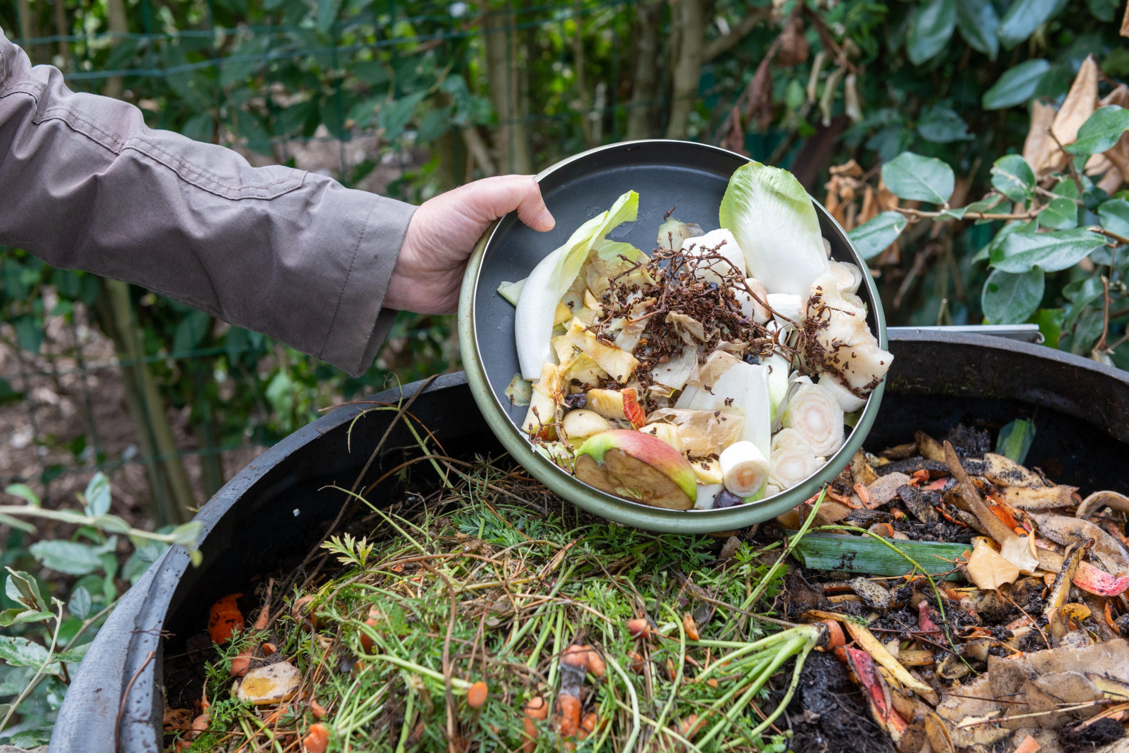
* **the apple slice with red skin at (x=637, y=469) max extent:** 7.1 centimetres
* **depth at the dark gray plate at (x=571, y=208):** 71.3 centimetres
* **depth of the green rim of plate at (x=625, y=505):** 59.0 centimetres
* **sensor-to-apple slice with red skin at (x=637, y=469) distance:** 57.6 centimetres
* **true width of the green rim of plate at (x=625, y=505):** 23.0 centimetres
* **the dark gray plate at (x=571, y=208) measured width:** 26.6 centimetres
